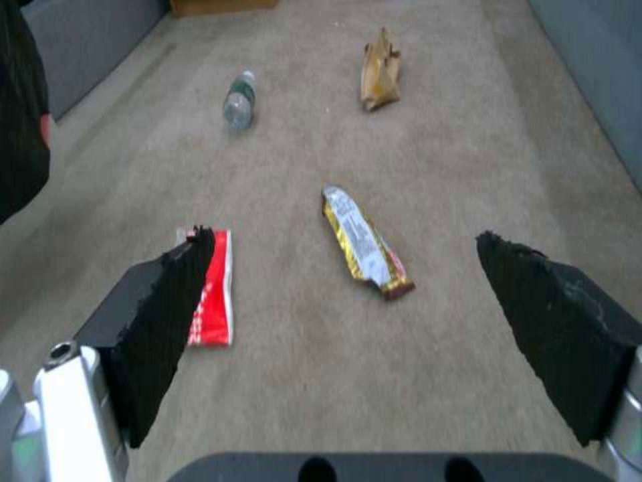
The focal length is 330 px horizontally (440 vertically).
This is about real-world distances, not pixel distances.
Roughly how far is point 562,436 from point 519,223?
23.3cm

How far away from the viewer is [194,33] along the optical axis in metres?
1.132

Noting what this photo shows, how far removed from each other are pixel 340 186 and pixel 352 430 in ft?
1.038

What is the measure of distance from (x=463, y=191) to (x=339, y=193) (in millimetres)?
203

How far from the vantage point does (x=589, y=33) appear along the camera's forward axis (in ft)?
1.971

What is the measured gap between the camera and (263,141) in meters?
0.681

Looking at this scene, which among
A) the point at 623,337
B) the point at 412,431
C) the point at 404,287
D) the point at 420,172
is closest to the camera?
the point at 623,337

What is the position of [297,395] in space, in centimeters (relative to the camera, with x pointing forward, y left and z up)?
(36.9, 2.7, -13.0)

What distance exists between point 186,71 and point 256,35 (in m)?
0.244

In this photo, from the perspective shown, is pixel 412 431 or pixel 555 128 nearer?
pixel 412 431

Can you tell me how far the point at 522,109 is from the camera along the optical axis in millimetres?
631

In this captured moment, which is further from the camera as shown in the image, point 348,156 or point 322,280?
point 348,156

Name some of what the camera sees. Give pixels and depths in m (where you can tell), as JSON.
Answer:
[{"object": "yellow-and-dark snack wrapper", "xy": [364, 241], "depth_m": 0.447}, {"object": "red-and-white wrapper", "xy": [217, 294], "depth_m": 0.444}, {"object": "crumpled brown paper bag", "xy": [380, 69], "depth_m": 0.674}, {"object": "small clear bottle", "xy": [239, 100]}]

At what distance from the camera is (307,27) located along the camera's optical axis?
1.025 m

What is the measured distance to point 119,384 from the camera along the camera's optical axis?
6.9 cm

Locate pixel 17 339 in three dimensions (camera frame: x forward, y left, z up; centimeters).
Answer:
(46.3, 43.6, -10.4)

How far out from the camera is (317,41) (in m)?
0.953

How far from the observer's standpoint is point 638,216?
0.452 meters
